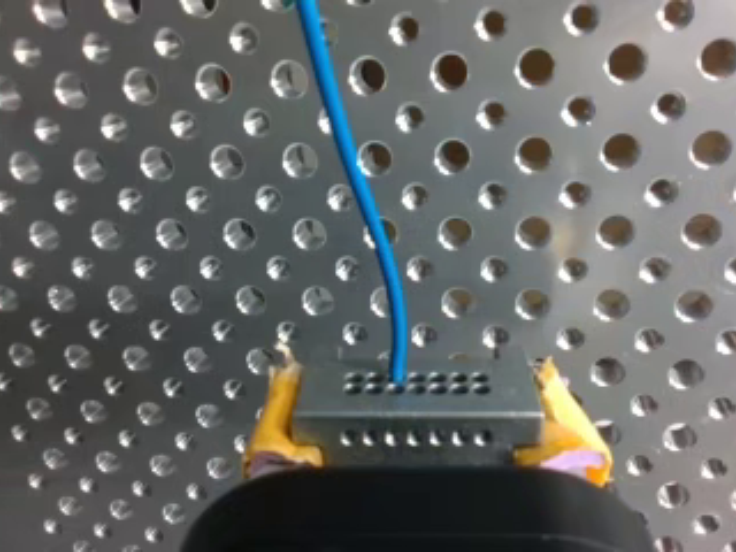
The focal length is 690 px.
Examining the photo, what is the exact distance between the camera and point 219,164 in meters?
0.189

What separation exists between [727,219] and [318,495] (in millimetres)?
132

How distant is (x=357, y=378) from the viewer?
12.1 centimetres

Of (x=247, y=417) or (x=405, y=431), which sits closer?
(x=405, y=431)

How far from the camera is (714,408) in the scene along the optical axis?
7.29 inches

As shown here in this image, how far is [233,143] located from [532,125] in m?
0.077

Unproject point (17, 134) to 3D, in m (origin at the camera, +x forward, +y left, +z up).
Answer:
(0.198, 0.096, 0.039)

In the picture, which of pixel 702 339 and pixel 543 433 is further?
pixel 702 339

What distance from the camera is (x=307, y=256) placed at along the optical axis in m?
0.193

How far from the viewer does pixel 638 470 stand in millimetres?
198

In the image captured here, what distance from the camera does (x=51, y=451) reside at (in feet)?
0.793

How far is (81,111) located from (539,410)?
14.7 cm

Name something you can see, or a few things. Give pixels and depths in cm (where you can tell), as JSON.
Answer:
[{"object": "grey connector", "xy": [415, 405], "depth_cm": 11.3}, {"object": "blue cable", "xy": [364, 196]}]

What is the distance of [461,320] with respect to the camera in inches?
7.49

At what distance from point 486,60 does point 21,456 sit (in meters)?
0.203

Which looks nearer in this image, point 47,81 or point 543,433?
point 543,433

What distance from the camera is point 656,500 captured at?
0.199m

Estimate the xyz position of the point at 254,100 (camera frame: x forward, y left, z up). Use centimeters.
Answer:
(18.0, 2.9, 4.5)
